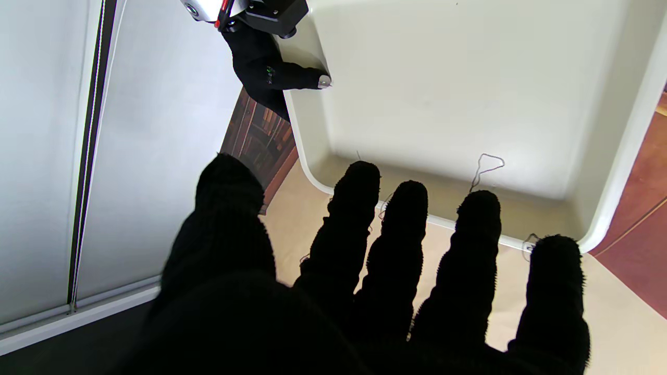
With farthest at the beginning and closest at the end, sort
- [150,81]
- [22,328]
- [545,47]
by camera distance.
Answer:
[22,328] > [150,81] > [545,47]

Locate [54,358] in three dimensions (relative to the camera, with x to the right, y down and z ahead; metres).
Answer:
(-1.626, 0.959, 1.581)

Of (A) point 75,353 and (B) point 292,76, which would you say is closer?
(B) point 292,76

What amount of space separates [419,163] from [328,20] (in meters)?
0.179

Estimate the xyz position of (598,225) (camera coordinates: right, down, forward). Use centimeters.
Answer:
(18.9, 2.7, 20.6)

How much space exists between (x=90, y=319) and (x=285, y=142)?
177.9cm

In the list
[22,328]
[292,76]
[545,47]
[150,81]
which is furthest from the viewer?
[22,328]

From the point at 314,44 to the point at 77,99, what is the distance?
1.060 metres

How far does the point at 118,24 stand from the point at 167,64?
0.174 meters

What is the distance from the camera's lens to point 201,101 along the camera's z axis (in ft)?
3.874

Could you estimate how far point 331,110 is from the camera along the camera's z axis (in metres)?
0.347

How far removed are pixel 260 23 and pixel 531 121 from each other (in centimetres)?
24.6

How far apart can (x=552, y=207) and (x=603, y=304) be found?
0.445m

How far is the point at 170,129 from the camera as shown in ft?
3.932

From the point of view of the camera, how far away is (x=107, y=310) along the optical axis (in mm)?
1801

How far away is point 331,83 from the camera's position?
12.87 inches

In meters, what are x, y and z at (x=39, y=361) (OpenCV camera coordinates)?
(-1.673, 0.954, 1.541)

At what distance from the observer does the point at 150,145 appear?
1202mm

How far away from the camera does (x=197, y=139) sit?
4.274ft

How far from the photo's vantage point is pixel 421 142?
12.21 inches

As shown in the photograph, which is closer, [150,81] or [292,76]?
[292,76]

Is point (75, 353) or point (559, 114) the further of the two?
point (75, 353)

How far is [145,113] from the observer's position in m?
1.093
